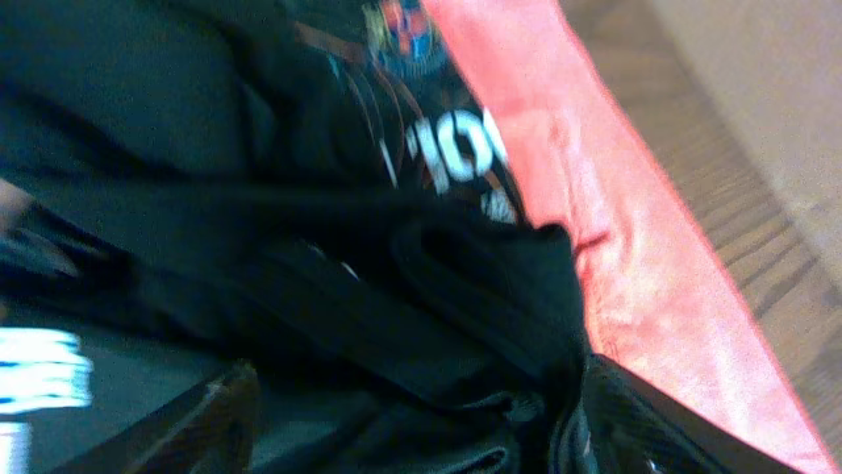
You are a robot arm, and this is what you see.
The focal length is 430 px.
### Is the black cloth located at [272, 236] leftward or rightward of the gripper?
left

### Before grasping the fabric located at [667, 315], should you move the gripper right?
yes

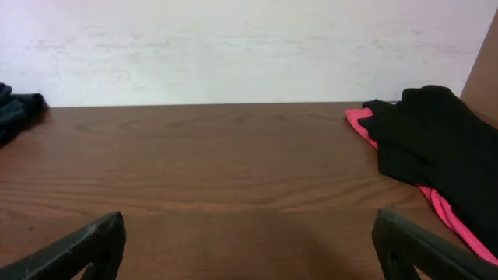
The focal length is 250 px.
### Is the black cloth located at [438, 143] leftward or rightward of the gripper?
right

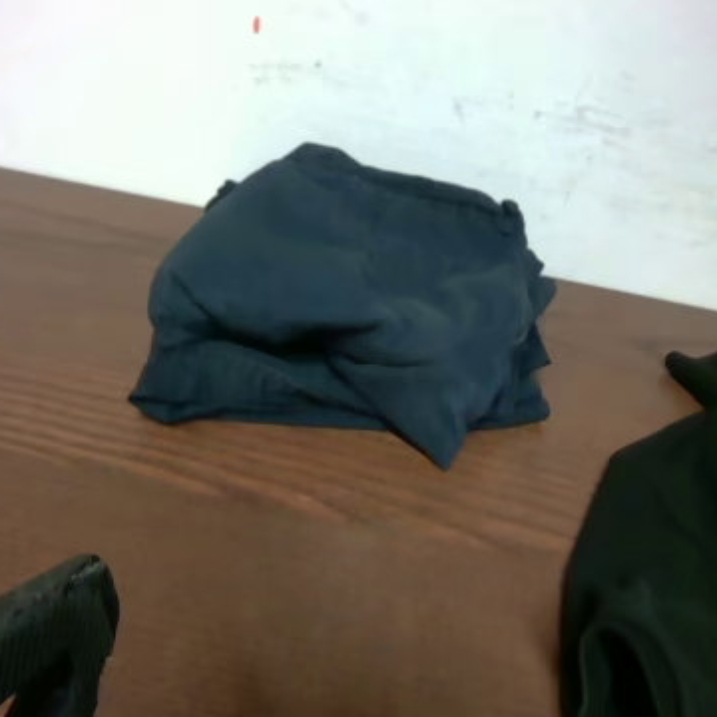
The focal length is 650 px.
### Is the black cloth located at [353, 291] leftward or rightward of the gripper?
left

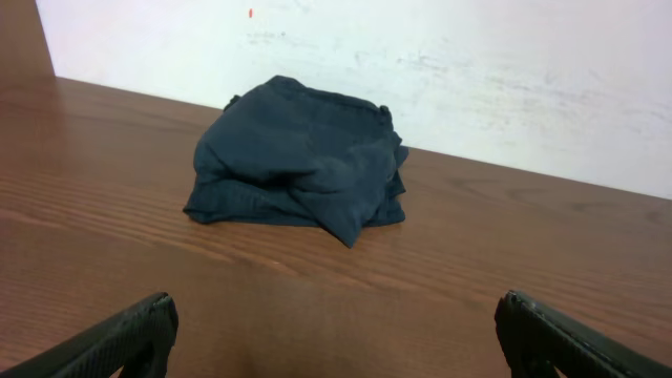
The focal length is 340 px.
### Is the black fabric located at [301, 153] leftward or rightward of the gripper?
left

